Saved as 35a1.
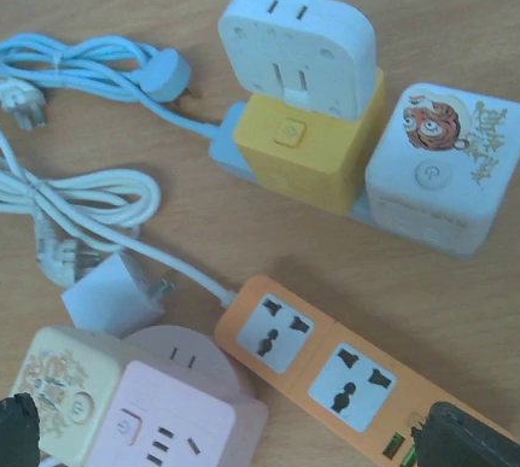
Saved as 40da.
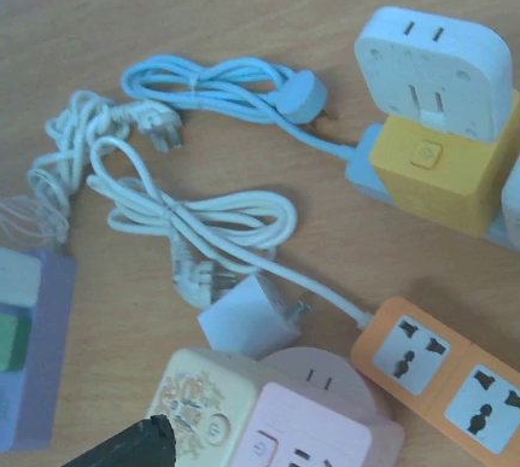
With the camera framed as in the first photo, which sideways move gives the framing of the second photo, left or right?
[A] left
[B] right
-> [A]
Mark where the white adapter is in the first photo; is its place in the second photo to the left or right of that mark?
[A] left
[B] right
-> [B]
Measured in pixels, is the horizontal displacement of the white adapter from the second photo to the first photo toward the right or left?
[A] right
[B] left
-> [B]
